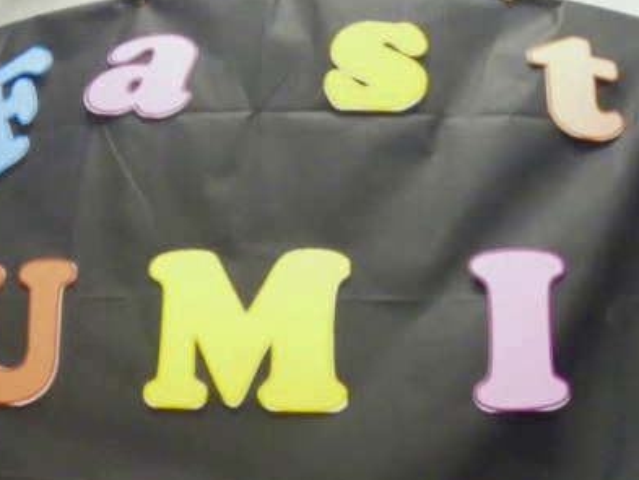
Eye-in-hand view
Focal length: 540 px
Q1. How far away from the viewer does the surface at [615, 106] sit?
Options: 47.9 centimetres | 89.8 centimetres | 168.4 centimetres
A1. 89.8 centimetres

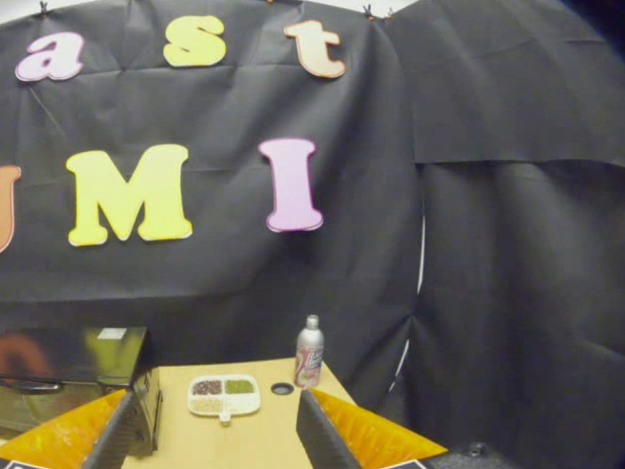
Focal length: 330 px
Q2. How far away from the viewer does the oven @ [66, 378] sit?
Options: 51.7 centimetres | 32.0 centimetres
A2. 32.0 centimetres

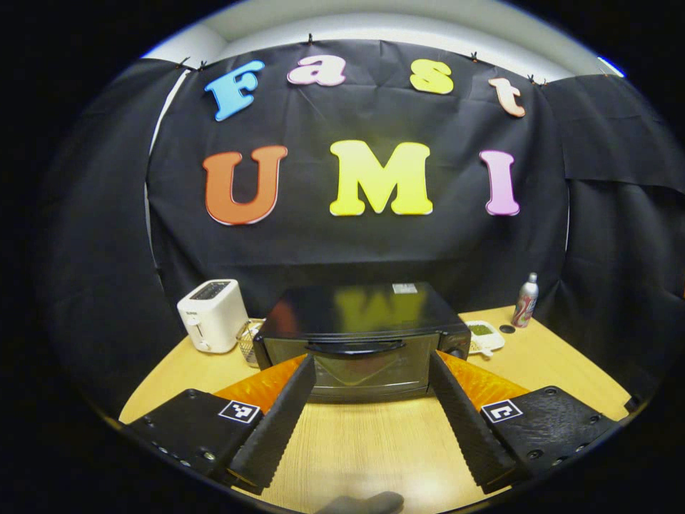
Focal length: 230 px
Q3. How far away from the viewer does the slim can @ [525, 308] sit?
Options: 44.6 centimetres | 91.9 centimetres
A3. 44.6 centimetres

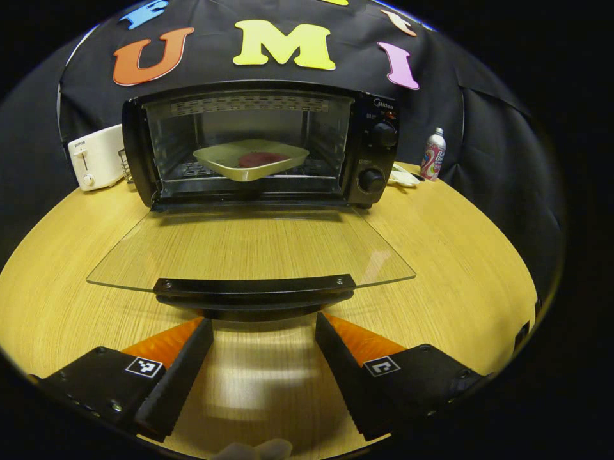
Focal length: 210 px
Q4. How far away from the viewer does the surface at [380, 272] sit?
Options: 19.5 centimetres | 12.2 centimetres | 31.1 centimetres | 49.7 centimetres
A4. 19.5 centimetres

